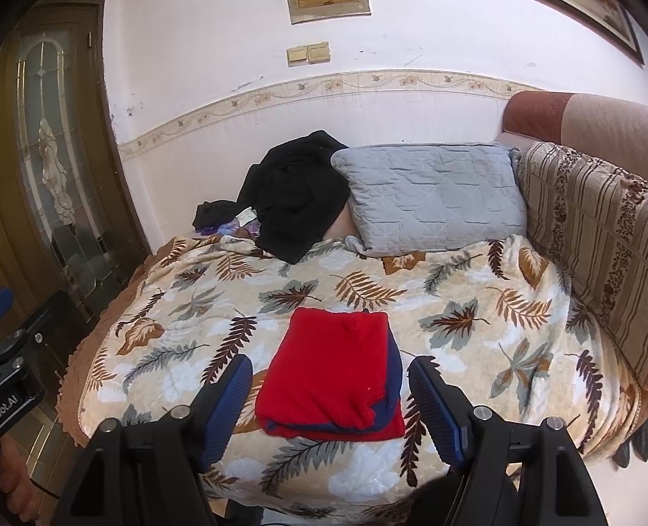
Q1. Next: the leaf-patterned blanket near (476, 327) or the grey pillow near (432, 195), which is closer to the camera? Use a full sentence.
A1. The nearer to the camera, of the leaf-patterned blanket near (476, 327) and the grey pillow near (432, 195), is the leaf-patterned blanket.

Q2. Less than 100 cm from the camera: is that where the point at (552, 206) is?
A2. Yes.

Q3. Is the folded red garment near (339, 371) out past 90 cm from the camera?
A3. No.

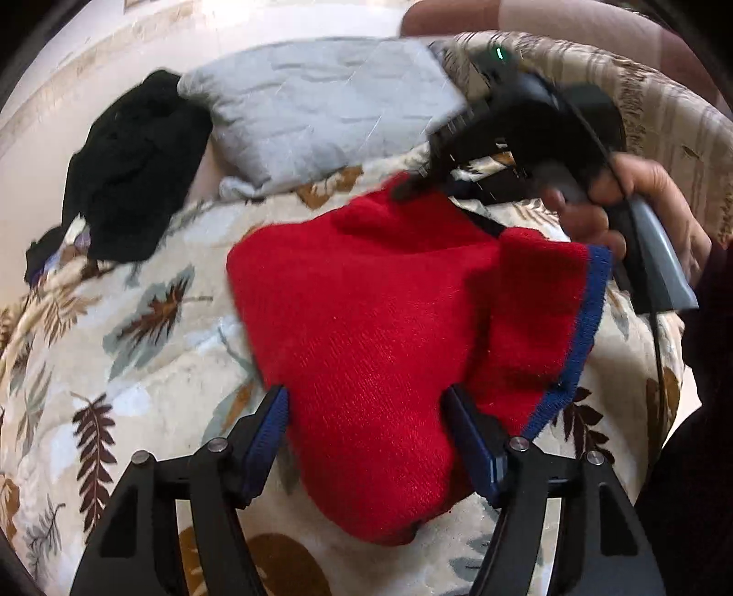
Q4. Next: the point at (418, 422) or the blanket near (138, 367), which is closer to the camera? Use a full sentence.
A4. The nearer to the camera, of the point at (418, 422) and the blanket near (138, 367), is the point at (418, 422).

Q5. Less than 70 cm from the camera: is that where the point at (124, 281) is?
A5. Yes.

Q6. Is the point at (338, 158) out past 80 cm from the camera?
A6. No.

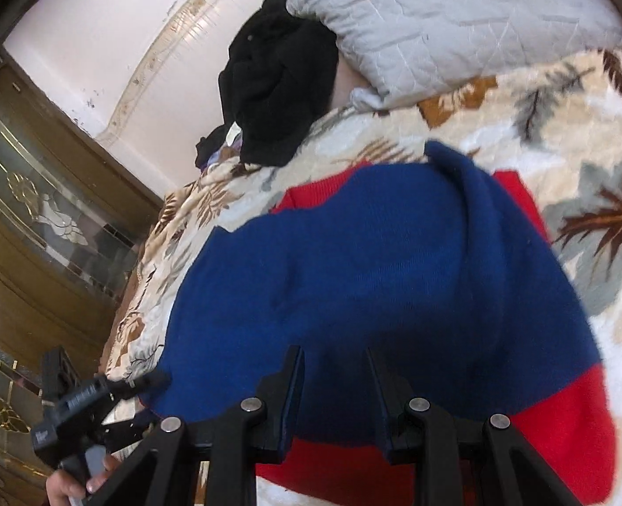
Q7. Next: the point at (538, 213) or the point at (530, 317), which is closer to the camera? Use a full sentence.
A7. The nearer to the camera, of the point at (538, 213) and the point at (530, 317), is the point at (530, 317).

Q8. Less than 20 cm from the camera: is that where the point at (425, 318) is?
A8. Yes.

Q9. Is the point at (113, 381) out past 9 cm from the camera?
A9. Yes.

